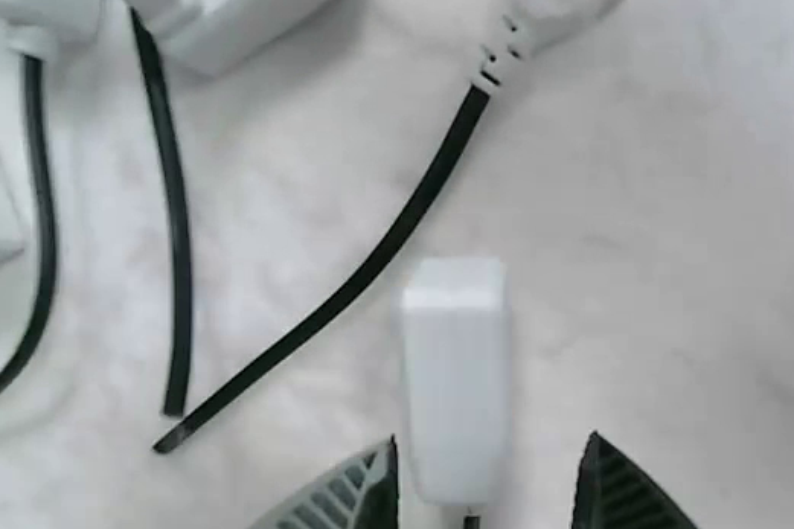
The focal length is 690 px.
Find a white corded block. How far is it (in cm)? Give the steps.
Location: (454, 372)
Opposite edges: (449, 258), (467, 506)
Span in pixels = √((467 - 449)² + (506 - 258)²) = 249 px
Actual span ≈ 5.7 cm
Distance = focal length · actual span / span in pixels = 690 · 5.7 / 249 = 15.8 cm
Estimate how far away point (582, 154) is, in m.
0.158
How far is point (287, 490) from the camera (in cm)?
18.4
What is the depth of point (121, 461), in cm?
19.6
